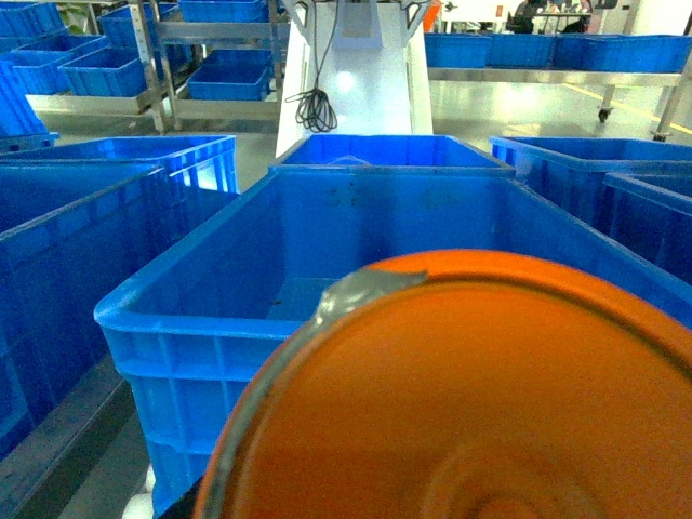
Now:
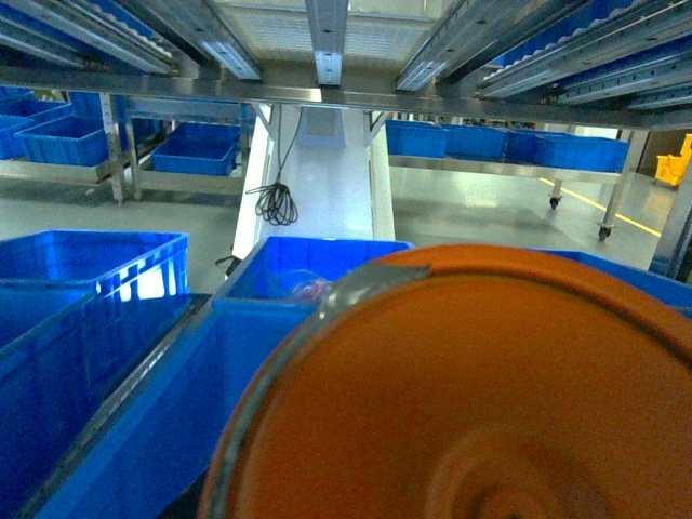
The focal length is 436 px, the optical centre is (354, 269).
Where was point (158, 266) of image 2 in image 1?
[211, 160]
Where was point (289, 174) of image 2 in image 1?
[326, 80]
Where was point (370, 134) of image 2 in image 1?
[407, 32]
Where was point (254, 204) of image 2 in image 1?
[294, 113]
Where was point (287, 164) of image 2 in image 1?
[324, 70]
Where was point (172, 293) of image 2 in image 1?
[225, 190]
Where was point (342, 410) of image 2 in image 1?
moved
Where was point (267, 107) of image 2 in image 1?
[301, 9]
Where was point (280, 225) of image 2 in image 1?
[321, 131]
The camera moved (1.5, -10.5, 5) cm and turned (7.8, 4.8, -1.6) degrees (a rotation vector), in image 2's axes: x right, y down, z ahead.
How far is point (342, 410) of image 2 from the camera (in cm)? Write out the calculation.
In image 1: it moved, so can't triangulate
Depth by eye ≈ 10.4 cm
